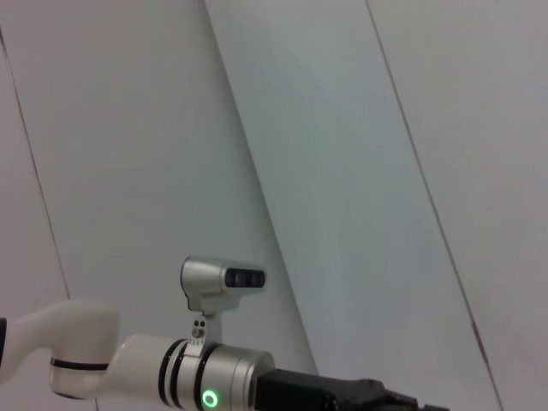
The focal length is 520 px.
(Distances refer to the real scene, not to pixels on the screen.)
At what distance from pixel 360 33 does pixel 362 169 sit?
18.0 cm

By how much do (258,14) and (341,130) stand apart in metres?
0.244

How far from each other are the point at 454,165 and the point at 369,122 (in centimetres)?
13.9

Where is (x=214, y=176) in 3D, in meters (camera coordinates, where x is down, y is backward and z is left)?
(-0.053, -0.907, 0.114)

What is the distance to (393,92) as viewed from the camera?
662mm

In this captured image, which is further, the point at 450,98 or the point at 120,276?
the point at 120,276

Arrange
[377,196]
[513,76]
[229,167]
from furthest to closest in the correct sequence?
1. [229,167]
2. [377,196]
3. [513,76]

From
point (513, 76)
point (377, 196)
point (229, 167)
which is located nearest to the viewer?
point (513, 76)

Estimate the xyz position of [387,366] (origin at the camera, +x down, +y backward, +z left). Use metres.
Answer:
(0.240, -0.783, -0.162)

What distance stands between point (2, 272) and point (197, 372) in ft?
1.529

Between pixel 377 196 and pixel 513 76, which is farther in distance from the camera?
pixel 377 196

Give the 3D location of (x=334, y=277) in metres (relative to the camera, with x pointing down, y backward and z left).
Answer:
(0.114, -0.834, -0.088)

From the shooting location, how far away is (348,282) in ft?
2.656

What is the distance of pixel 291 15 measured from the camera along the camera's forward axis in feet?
2.532

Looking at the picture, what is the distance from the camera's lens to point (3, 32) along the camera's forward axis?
2.653 feet

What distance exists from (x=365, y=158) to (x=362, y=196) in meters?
0.055

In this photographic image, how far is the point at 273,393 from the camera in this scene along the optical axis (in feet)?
1.376

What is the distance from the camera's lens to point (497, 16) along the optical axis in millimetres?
554

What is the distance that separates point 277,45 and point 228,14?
136mm

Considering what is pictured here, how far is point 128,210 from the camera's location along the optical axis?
0.843 meters

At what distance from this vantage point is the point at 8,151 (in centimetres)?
78.2

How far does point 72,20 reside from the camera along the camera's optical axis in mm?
837

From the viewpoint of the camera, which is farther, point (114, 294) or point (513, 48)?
point (114, 294)
